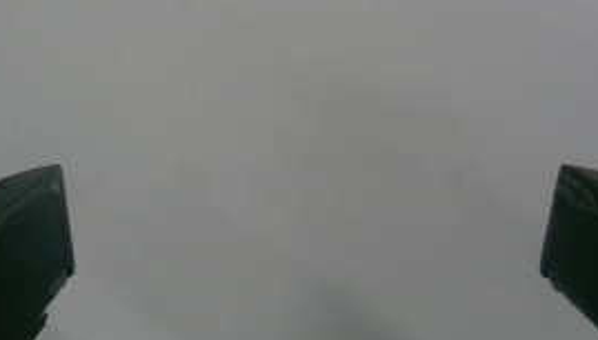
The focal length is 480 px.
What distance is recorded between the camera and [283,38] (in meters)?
0.218

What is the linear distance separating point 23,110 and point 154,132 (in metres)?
0.060

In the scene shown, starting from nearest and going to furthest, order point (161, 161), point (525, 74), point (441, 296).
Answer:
point (441, 296) → point (161, 161) → point (525, 74)

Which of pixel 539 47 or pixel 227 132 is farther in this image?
pixel 539 47

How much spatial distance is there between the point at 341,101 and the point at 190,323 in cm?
10.4

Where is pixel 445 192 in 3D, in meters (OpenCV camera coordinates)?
(0.052, 0.008, 0.176)

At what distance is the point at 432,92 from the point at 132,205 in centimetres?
12.6

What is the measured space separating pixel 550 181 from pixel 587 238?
0.351 feet

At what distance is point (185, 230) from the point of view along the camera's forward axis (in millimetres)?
168

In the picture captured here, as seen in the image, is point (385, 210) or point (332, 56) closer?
point (385, 210)

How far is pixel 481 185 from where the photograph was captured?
178 millimetres

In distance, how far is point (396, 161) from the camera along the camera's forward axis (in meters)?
0.183

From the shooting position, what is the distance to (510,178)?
17.9cm

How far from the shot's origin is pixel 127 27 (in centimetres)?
22.3

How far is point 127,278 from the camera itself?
15.9 centimetres

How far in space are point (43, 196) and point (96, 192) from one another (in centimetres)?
10.6

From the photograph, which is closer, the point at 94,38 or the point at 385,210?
the point at 385,210

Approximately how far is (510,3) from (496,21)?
14 millimetres

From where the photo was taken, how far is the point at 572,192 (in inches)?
3.28

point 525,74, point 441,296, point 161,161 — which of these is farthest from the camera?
point 525,74

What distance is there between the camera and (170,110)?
196 millimetres

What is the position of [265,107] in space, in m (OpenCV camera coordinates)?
(-0.014, -0.026, 0.197)

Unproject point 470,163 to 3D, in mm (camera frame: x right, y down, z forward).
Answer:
(62, -3, 183)
